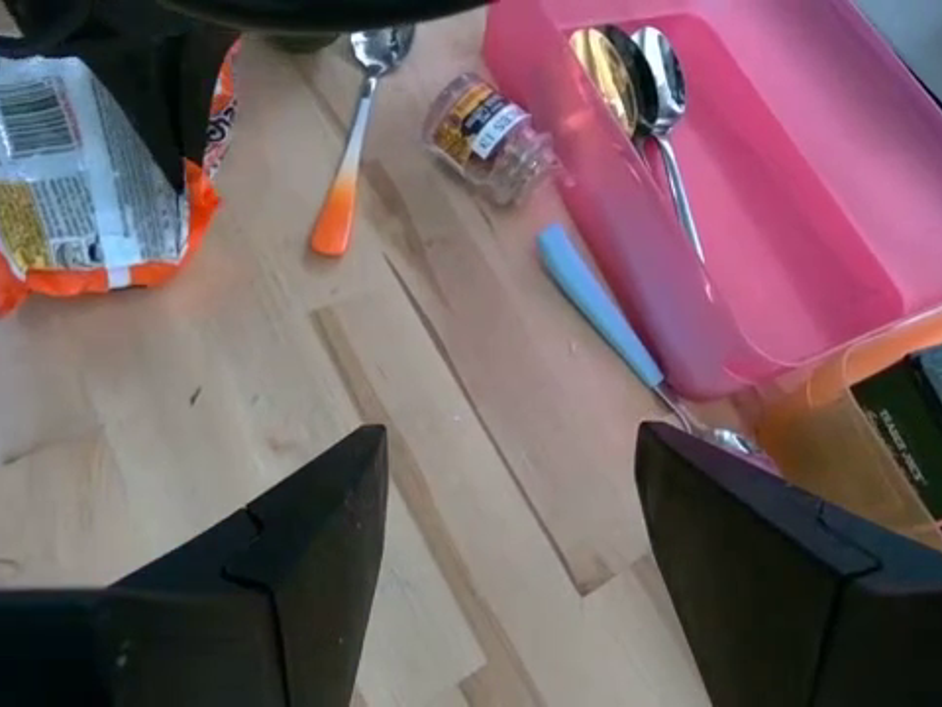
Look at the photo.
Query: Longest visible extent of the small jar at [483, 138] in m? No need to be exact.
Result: 0.06 m
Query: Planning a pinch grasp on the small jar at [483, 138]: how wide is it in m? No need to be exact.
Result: 0.04 m
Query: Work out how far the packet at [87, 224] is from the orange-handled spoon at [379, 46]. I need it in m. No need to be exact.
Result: 0.18 m
